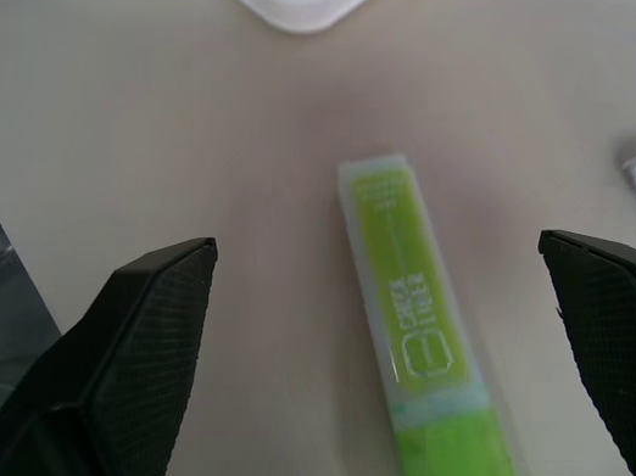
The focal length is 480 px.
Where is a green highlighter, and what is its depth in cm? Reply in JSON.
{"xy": [453, 453], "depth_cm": 12.2}
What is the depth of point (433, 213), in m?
0.17
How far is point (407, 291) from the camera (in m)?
0.14
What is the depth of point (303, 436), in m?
0.14
